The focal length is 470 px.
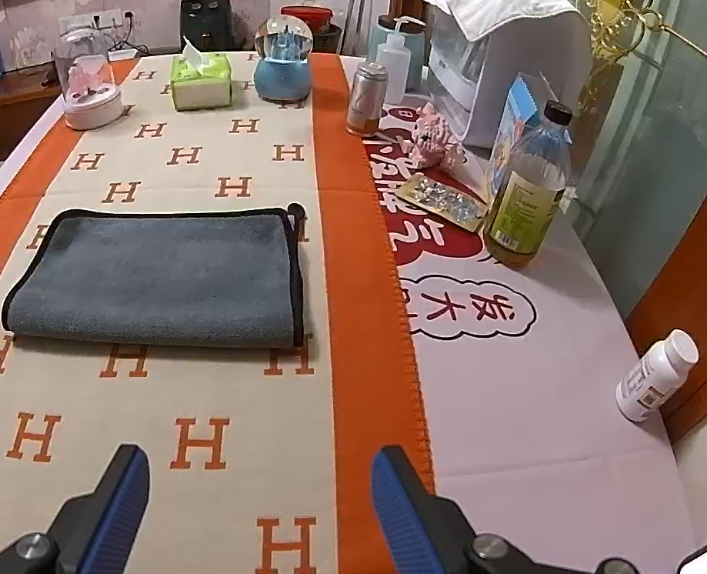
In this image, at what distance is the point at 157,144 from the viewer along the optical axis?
0.641m

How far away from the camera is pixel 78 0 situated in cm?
168.5

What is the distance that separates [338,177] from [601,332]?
39.0 centimetres

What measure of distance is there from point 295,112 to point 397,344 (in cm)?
48.1

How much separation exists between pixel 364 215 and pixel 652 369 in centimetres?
37.4

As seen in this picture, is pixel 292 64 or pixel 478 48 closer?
pixel 478 48

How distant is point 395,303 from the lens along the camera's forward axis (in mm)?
481

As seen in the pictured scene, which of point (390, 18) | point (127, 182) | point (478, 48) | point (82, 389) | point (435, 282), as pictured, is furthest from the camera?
point (390, 18)

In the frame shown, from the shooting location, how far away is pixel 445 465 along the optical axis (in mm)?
367

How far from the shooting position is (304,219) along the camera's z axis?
0.554m

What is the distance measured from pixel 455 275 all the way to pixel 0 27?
8.380ft

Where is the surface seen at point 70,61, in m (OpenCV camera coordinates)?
(-0.428, -0.378, 0.594)

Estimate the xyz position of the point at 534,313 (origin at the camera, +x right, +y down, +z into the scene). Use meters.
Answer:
(0.207, 0.026, 0.509)

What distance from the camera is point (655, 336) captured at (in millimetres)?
503

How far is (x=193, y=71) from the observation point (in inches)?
27.49

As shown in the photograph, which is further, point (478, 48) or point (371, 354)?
point (478, 48)

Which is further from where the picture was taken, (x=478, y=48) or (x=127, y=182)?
(x=478, y=48)

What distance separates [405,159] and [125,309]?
0.460 m

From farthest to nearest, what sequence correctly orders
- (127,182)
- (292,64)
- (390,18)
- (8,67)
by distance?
(8,67), (390,18), (292,64), (127,182)

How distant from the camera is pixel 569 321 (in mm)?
512

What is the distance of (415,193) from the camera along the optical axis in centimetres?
61.7

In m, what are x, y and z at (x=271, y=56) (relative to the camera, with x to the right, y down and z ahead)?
(-0.123, -0.398, 0.734)

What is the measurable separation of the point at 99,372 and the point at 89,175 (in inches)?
13.53
